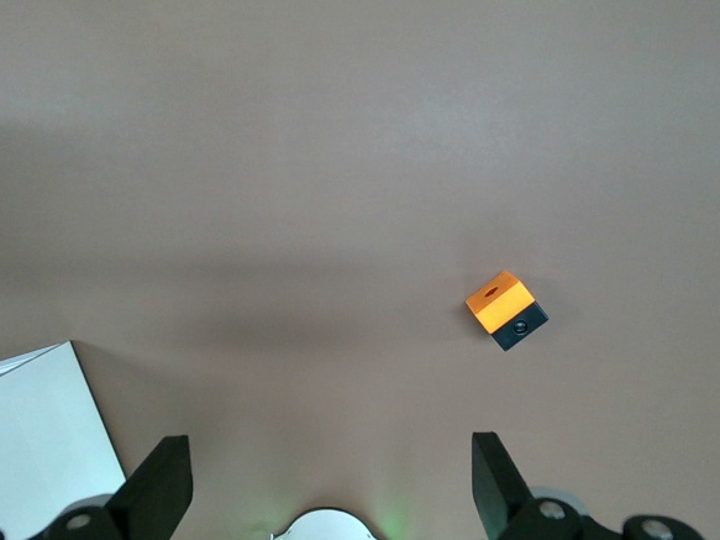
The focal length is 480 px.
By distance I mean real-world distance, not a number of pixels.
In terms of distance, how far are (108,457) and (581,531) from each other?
2.584ft

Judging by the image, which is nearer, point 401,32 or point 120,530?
point 120,530

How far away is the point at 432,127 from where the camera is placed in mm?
638

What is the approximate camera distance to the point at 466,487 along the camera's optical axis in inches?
29.01

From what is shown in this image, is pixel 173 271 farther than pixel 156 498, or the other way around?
pixel 173 271

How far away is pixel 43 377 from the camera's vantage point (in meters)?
0.637

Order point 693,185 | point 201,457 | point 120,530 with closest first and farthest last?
point 120,530 → point 693,185 → point 201,457

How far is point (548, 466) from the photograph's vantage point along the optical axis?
0.725 m

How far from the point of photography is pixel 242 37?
0.626 meters

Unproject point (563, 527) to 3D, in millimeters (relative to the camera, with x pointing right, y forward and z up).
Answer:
(42, 98, -53)

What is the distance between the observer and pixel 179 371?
0.719 meters

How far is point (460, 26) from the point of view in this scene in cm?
61.2

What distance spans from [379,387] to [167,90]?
51.2 centimetres

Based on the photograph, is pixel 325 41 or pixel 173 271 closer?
pixel 325 41

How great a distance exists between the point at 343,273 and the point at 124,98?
1.260ft

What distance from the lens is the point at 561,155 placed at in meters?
0.637

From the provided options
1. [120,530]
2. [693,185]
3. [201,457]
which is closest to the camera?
[120,530]

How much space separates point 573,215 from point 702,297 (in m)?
0.221

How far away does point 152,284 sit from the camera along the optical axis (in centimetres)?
69.5

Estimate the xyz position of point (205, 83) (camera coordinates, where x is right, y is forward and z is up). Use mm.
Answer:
(-208, 639, 251)

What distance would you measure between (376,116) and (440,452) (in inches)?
19.78

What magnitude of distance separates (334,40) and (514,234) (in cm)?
35.5

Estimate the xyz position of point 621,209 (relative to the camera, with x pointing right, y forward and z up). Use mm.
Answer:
(358, 647, 83)
